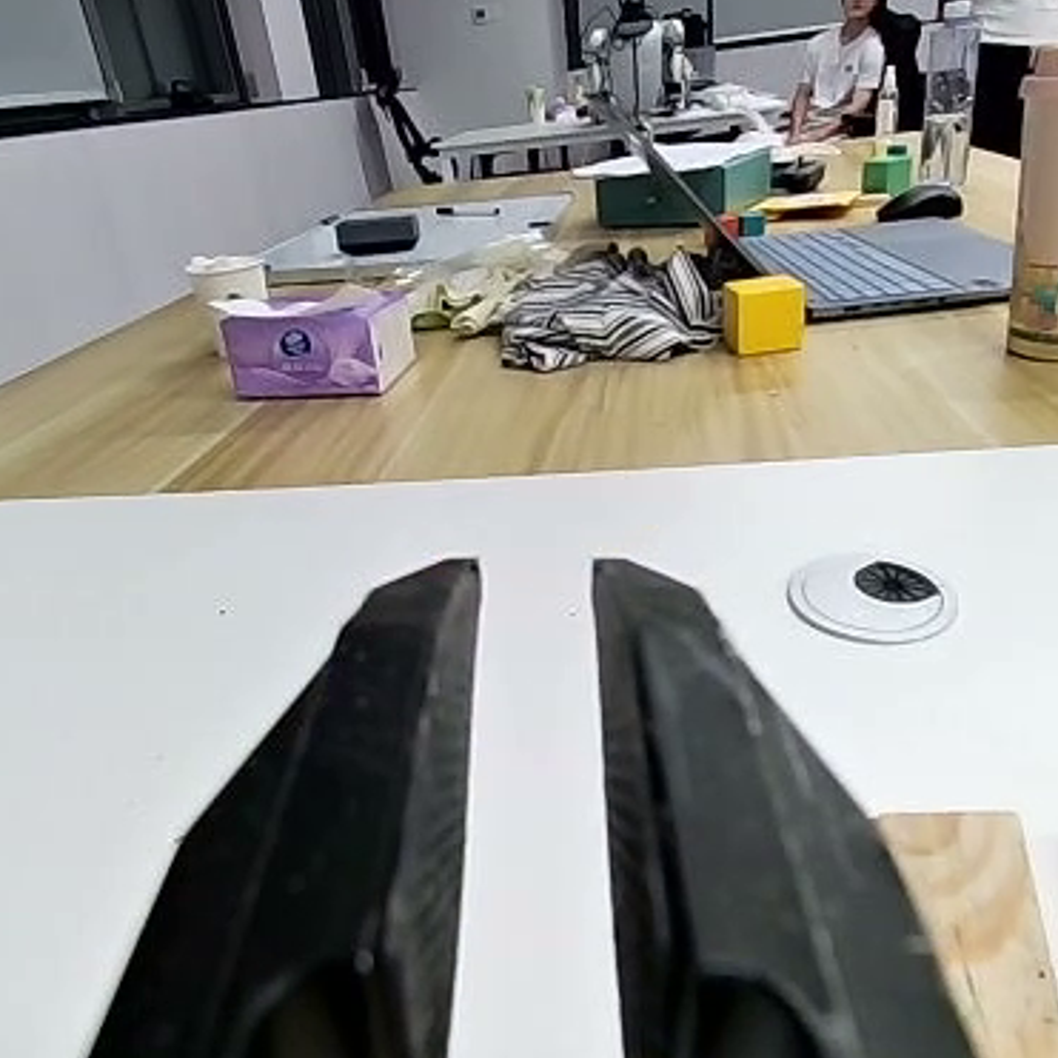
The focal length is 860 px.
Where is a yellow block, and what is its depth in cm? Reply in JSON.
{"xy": [762, 312], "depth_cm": 60.9}
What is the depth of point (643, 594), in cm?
8.3
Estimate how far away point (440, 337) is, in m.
0.745
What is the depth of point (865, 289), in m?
0.678
